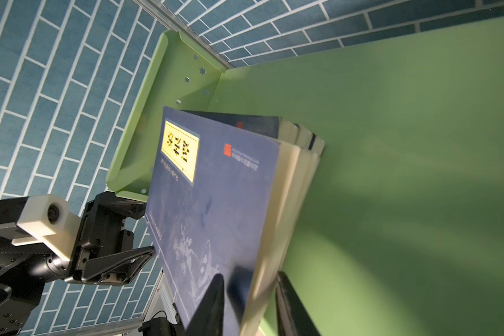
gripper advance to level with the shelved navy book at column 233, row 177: 33 mm
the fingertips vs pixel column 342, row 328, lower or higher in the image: higher
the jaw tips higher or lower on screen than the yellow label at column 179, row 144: lower
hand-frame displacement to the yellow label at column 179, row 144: 60 mm left, 27 mm up, 113 mm forward
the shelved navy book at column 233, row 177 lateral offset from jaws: 6 mm left
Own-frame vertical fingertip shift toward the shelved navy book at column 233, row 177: up
